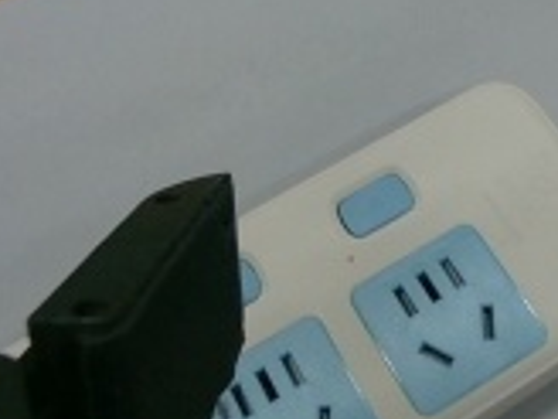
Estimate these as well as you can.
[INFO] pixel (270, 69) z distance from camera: 0.244 metres
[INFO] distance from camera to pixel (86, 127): 0.249 metres
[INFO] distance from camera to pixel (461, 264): 0.171 metres
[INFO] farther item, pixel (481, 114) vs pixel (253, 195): pixel (253, 195)
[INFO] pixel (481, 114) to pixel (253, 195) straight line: 0.074 metres
